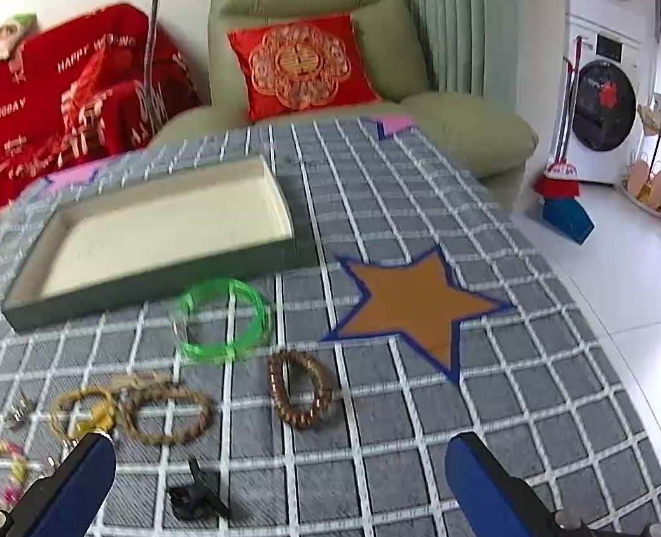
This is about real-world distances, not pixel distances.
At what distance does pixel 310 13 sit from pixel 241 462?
1424mm

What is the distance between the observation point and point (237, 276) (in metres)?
0.325

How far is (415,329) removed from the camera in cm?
28.2

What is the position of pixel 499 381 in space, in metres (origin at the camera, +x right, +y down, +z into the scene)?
(0.119, 0.073, 0.244)

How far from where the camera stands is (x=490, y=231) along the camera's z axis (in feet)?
1.265

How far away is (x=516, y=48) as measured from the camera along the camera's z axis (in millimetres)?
972

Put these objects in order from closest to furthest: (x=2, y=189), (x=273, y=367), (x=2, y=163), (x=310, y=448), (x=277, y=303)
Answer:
(x=310, y=448)
(x=273, y=367)
(x=277, y=303)
(x=2, y=189)
(x=2, y=163)

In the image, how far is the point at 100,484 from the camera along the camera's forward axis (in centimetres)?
8.0

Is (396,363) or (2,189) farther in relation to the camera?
(2,189)

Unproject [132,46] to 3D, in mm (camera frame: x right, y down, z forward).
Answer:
(-778, -978, 1304)

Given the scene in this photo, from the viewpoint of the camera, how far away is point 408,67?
1256 mm

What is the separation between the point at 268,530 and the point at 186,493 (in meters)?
0.049

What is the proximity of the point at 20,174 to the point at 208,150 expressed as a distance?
0.889 metres

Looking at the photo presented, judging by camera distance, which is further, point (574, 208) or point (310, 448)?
point (574, 208)

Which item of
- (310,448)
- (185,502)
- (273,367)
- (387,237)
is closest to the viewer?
(185,502)

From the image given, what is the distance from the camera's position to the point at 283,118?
3.564ft

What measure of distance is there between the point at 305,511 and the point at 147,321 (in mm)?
201

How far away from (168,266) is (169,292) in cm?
2.8

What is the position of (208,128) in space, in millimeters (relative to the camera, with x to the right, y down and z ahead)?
(-294, -362, 917)

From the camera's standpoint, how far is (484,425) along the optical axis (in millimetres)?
218

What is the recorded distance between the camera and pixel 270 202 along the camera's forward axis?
1.439ft

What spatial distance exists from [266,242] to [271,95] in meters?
0.935

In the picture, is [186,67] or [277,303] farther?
[186,67]
